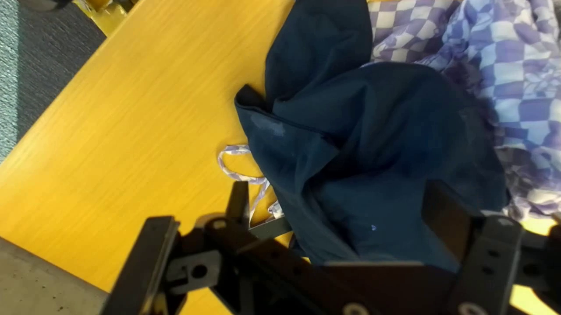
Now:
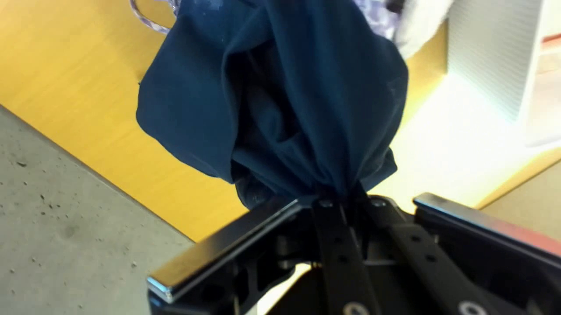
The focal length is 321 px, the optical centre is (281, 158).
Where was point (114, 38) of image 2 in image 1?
[201, 200]
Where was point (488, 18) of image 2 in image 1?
out of view
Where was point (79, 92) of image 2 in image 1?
hidden
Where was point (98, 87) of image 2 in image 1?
hidden
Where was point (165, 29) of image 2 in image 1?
[253, 178]
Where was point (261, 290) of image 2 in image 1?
on the gripper
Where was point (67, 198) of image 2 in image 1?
out of view
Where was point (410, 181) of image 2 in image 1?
hidden
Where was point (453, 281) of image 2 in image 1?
on the gripper
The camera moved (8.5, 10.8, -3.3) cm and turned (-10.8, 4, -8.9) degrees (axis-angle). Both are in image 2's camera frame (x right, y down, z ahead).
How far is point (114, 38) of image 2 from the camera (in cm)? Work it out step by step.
In image 1: (201, 200)
Lens distortion: small
Without the rotation = (201, 200) rotated by (10.8, -4, 8.9) degrees = (176, 125)
Parallax in y = 125 - 38 = 87 px
Pixels from centre = 125 - 158 = -33 px
Depth = (focal length * move down - pixels from centre * move ahead) / parallax = (321 * 10.8 - (-33) * (-3.3)) / 87 = (3466.8 - 108.9) / 87 = 3357.9 / 87 = 38.6 cm
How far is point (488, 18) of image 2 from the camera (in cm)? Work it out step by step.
In image 1: out of view, so can't triangulate
Estimated depth ~ 32.3 cm
